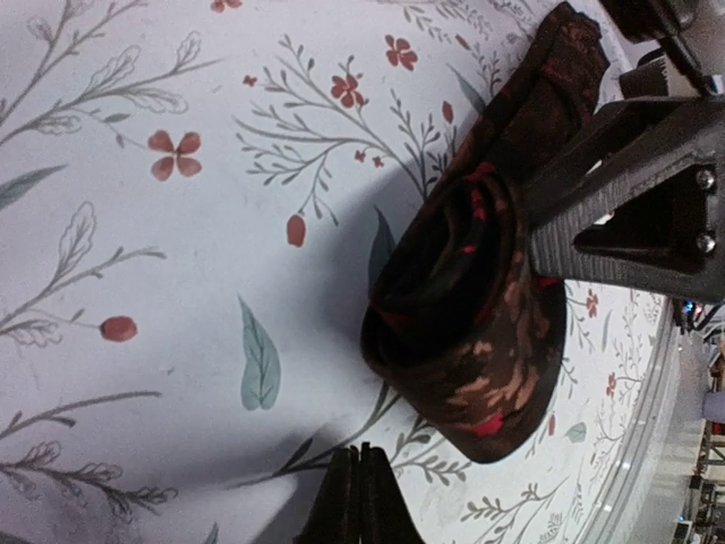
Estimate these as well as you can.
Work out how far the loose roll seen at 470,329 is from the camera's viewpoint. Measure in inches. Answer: 3.0 inches.
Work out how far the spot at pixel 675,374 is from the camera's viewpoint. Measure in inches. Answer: 13.1 inches.
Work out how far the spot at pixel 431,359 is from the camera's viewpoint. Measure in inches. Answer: 2.9 inches.
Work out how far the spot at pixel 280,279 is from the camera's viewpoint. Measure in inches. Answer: 3.7 inches.
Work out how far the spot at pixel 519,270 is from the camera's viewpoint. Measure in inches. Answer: 3.2 inches.
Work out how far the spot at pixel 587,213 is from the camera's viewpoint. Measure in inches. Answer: 3.8 inches.
